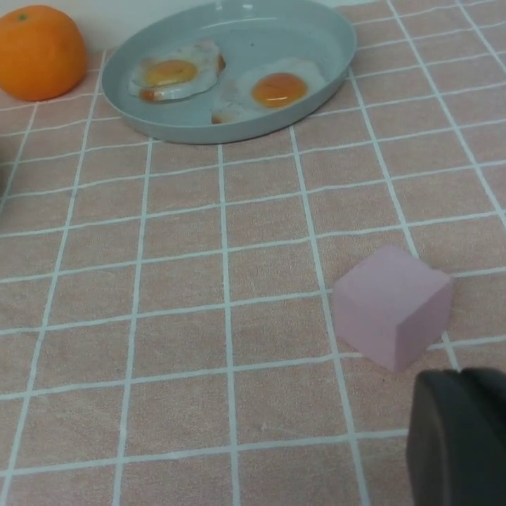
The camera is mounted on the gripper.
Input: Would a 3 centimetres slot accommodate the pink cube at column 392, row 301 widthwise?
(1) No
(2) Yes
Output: (1) No
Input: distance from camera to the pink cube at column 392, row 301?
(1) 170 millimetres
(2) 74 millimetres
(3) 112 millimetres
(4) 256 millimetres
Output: (4) 256 millimetres
